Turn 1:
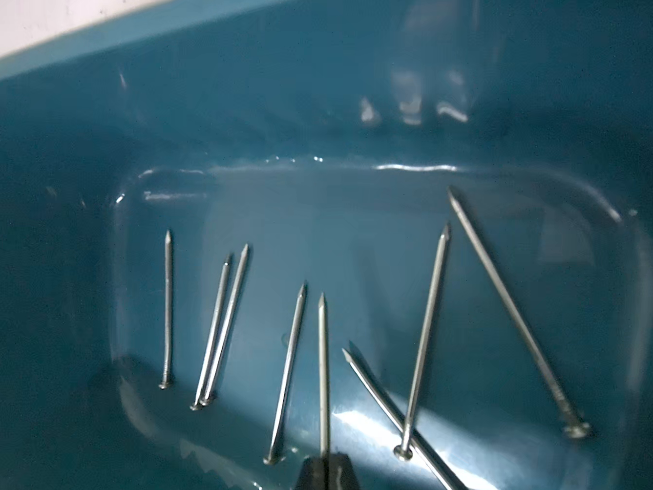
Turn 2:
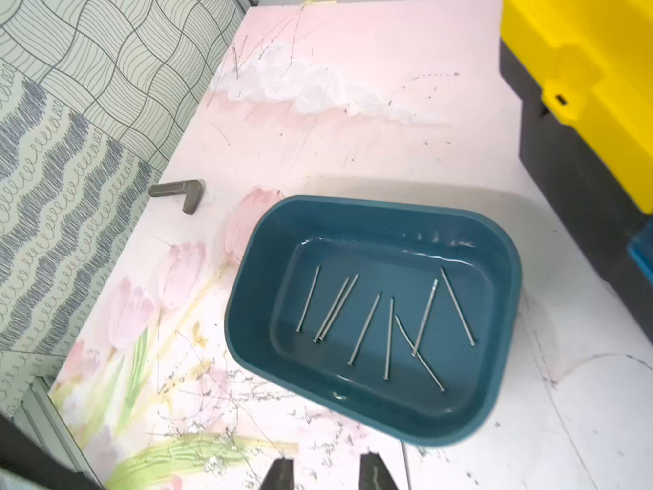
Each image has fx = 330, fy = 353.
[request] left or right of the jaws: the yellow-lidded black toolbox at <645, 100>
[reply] right
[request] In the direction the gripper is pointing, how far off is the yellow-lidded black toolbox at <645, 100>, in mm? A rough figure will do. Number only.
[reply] 92
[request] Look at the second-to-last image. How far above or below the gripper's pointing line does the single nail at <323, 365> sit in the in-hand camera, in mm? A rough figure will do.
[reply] up by 6
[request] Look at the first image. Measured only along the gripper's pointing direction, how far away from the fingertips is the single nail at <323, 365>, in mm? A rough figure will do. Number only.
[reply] 39
